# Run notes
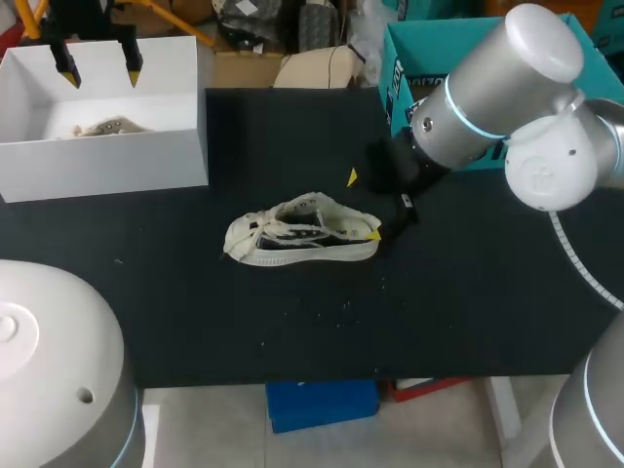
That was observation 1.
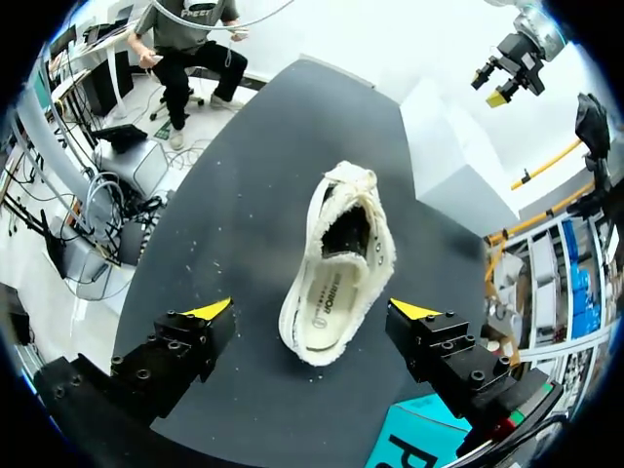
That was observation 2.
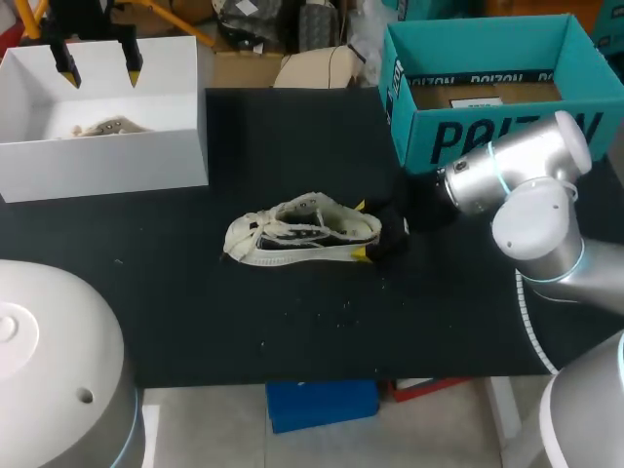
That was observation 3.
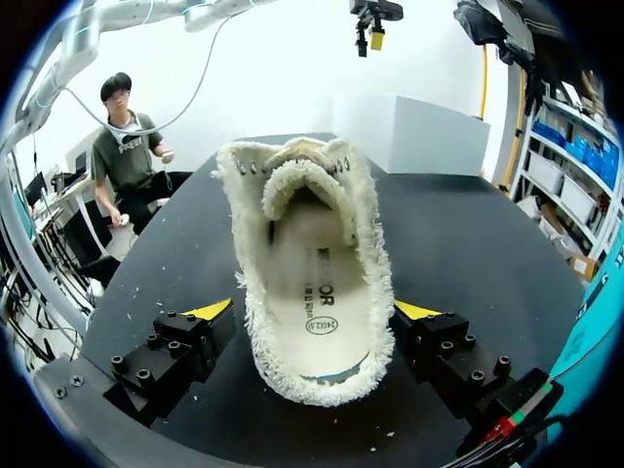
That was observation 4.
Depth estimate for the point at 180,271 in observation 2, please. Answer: I'd estimate 0.205 metres.
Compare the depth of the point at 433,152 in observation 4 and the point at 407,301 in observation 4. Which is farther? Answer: Probably the point at 433,152 in observation 4.
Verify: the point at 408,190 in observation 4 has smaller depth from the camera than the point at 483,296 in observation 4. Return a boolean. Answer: false
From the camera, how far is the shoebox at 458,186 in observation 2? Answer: 0.311 metres.
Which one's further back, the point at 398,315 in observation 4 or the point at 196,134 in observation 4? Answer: It would be the point at 196,134 in observation 4.
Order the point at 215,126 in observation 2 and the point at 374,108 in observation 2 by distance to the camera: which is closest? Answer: It looks like the point at 374,108 in observation 2 is nearer.
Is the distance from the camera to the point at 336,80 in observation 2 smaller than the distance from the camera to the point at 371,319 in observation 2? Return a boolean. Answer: false
